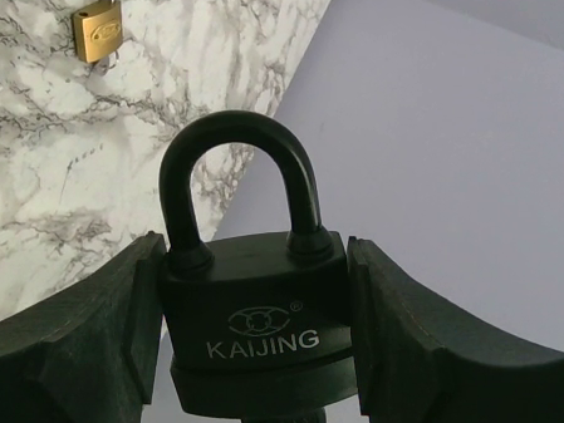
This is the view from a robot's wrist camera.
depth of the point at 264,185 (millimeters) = 772
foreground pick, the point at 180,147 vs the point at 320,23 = point at 180,147
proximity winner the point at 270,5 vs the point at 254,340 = point at 254,340
